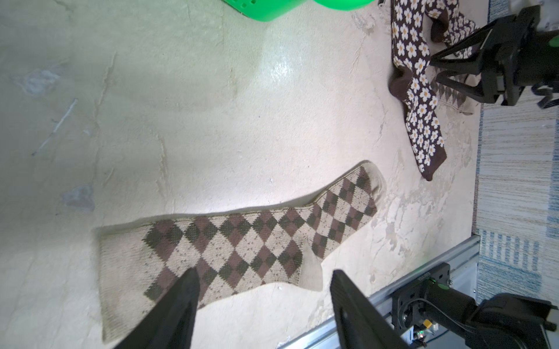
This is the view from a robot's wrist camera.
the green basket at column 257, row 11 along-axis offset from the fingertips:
0.135 m.
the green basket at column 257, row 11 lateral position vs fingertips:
0.011 m to the left.
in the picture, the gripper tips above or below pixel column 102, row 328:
Above.
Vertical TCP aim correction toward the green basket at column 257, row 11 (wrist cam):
Up.
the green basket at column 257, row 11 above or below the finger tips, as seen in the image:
Above.
